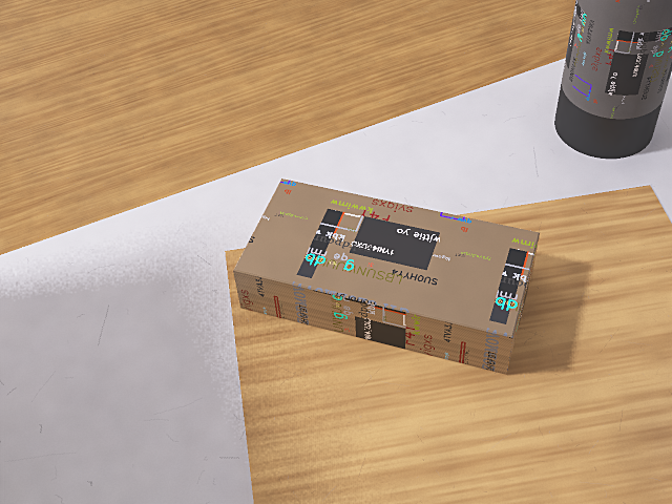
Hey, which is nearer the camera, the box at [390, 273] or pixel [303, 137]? The box at [390, 273]
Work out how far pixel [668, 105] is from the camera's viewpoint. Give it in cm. Roughly 72.7 centimetres
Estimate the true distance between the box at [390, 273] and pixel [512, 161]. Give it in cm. Roughly 17.9 centimetres
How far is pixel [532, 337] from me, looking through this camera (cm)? Roughly 58.5 centimetres
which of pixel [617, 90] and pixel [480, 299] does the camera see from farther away Pixel [617, 90]
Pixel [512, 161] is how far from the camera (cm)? Roughly 69.4 centimetres
